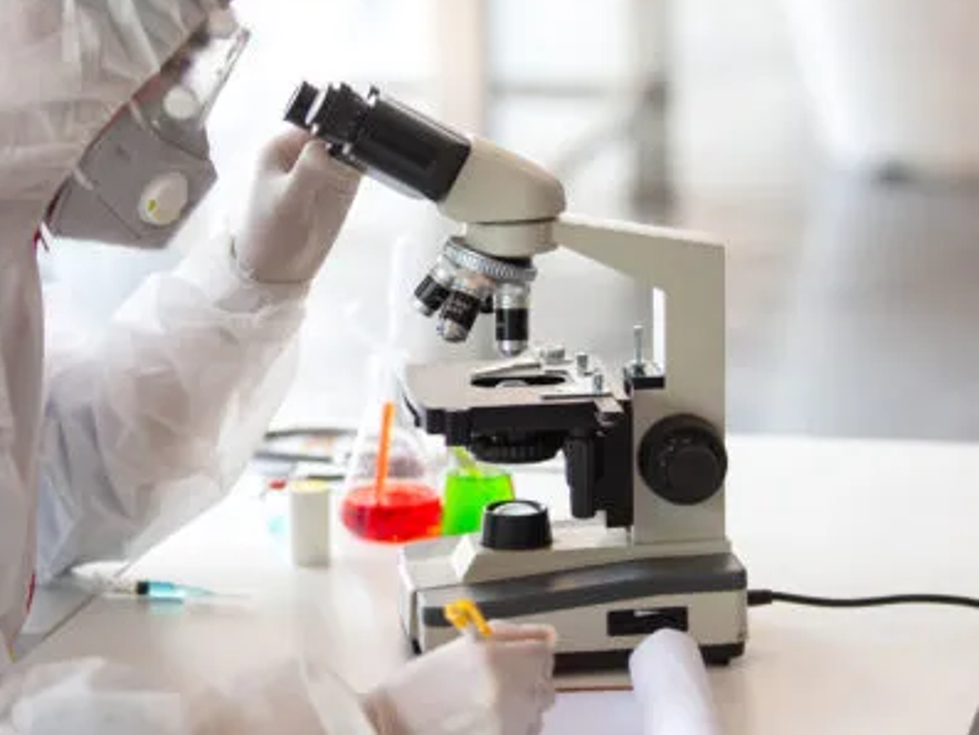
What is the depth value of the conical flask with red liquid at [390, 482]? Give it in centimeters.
154.5 cm.
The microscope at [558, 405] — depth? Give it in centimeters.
132.2 cm.
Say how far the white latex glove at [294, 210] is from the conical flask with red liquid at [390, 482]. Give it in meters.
0.221 m.
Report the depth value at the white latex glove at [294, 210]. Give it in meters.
1.417 m.
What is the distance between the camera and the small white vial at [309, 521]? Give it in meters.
1.488 m.
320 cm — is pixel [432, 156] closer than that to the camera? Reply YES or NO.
YES.
